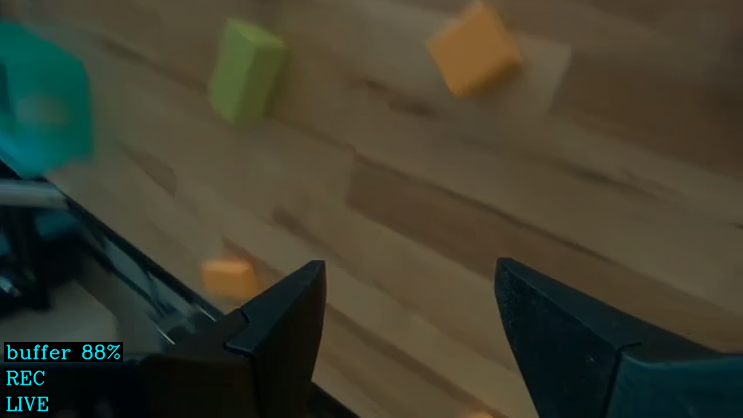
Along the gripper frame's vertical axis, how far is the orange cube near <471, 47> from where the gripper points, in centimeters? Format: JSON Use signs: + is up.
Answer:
{"up_cm": 6.5}
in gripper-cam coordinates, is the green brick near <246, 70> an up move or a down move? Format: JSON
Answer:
{"estimate": "up"}
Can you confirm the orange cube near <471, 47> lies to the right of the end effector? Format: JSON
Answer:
{"estimate": true}
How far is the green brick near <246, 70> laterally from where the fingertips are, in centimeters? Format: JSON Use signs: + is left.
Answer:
{"left_cm": 9.7}
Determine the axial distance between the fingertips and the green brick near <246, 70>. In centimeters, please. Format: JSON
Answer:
{"estimate_cm": 16.5}
